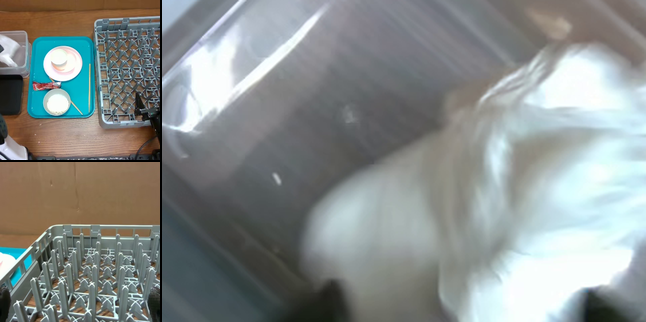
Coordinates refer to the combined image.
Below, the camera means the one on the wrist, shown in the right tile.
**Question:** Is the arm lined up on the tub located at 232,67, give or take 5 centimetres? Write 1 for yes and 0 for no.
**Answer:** 0

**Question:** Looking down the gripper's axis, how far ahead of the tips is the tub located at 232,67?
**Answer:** 6.2 inches.

